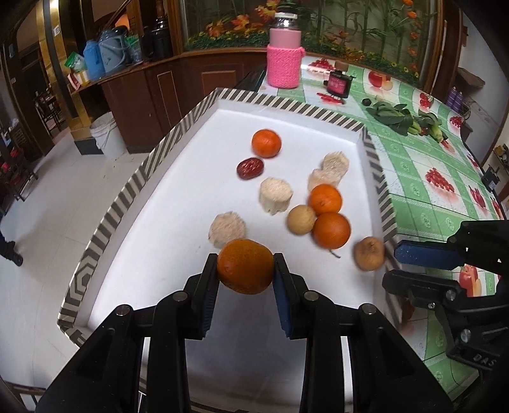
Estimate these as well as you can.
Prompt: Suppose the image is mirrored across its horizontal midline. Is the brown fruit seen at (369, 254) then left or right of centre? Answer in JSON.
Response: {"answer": "right"}

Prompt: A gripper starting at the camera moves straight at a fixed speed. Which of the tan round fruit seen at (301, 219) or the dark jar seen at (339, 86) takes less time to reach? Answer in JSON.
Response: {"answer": "the tan round fruit"}

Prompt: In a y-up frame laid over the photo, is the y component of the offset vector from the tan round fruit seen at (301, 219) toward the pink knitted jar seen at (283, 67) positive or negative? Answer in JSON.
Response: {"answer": "positive"}

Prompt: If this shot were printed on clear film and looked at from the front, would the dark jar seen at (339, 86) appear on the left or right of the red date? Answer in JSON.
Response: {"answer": "right"}

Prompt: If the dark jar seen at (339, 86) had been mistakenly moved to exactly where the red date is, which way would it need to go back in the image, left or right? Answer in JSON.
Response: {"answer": "right"}

